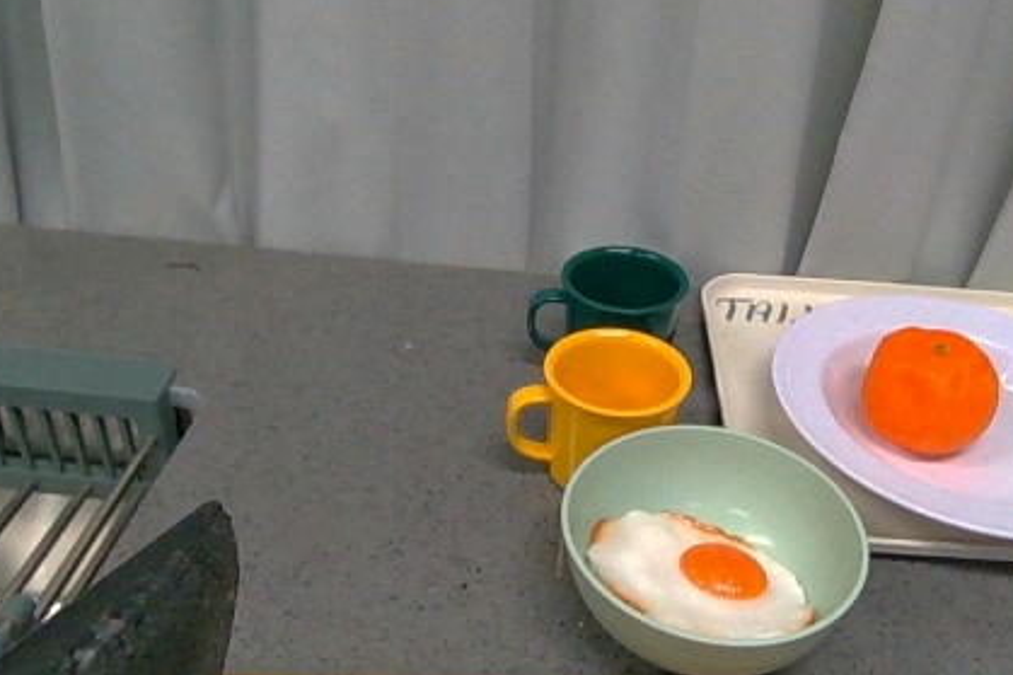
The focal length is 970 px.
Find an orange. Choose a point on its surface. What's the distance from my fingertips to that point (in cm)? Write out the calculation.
Where the fingertips would meet: at (627, 566), depth ≈ 10.2 cm
Orange: at (927, 385), depth ≈ 52.8 cm
Forward = object depth - fingertip depth = 52.8 - 10.2 = 42.6 cm
Right of the fingertips ≈ 20.2 cm
Down from the fingertips ≈ -0.9 cm
Total distance = sqrt(forward^2 + right^2 + down^2) = sqrt(42.6^2 + 20.2^2 + (-0.9)^2) = 47.2 cm
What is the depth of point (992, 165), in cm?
65.9
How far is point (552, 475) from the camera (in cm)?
52.8
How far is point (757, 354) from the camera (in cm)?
64.0
